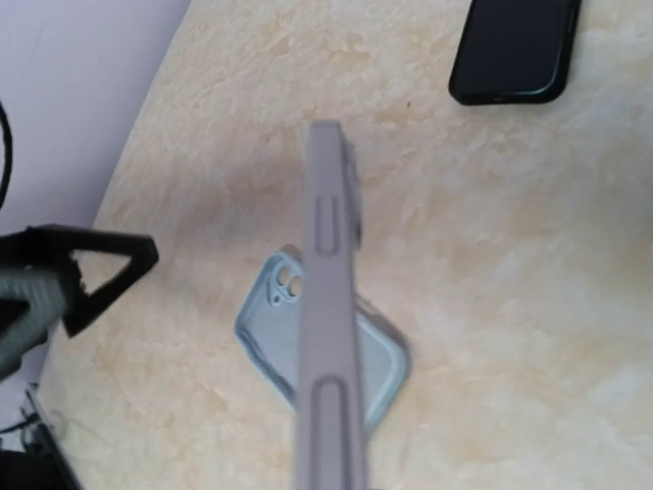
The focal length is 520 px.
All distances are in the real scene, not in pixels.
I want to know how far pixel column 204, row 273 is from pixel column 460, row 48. It's about 28.9 centimetres.
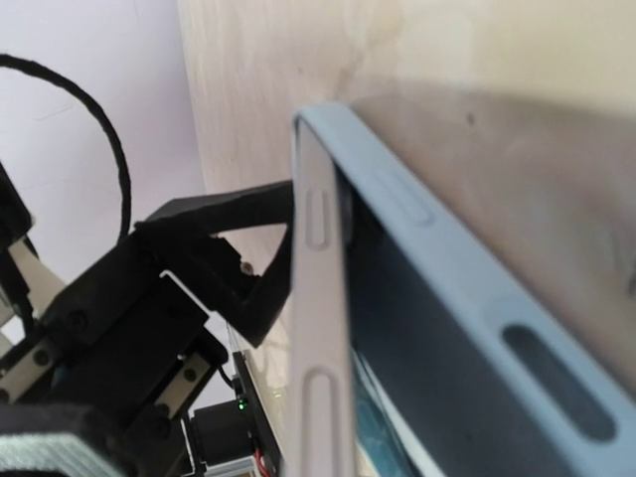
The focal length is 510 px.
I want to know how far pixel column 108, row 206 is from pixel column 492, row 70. It's about 60.8 centimetres.
